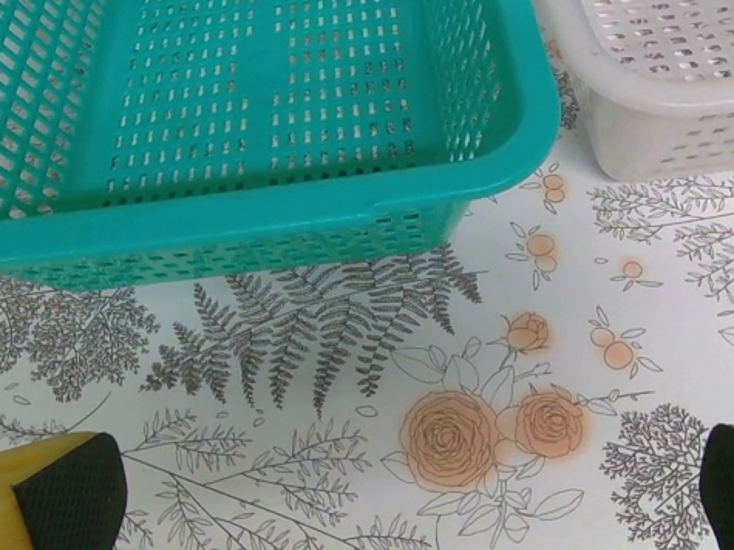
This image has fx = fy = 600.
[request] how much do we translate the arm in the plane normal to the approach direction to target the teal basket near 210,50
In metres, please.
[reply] left by 0.120 / up by 0.014
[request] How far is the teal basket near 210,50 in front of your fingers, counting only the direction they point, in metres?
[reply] 0.311
